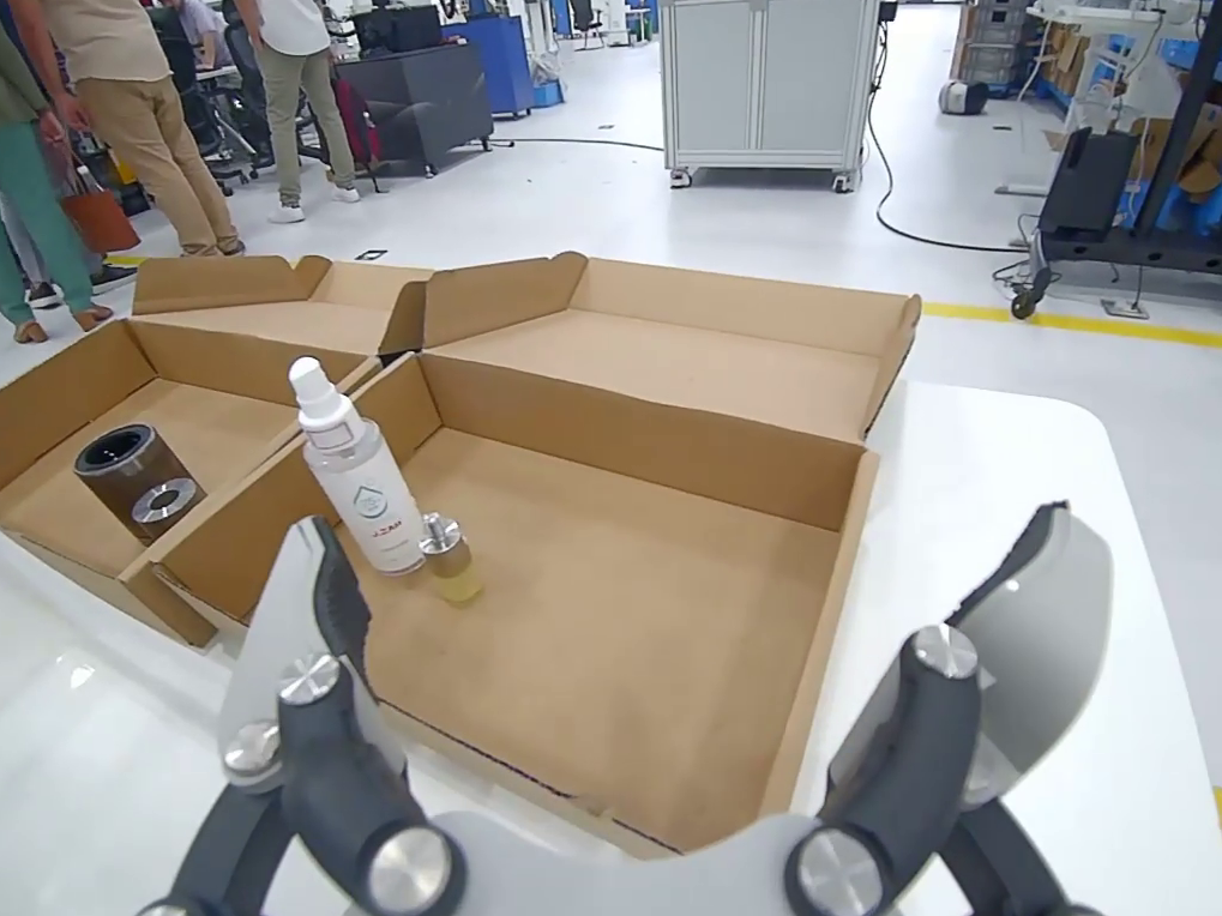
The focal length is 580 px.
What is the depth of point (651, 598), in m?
0.326
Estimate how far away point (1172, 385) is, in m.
1.390
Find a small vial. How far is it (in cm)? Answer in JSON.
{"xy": [447, 560], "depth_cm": 31.2}
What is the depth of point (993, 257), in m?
2.002
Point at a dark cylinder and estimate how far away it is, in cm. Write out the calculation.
Pixel: (126, 478)
Edge pixels: (104, 505), (167, 446)
Span in pixels = √((167 − 104)² + (505 − 446)²) = 86 px
Physical span ≈ 5.0 cm
Depth = focal length × physical span / span in pixels = 580 × 5.0 / 86 = 33.7 cm
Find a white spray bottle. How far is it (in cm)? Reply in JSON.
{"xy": [351, 469], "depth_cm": 29.6}
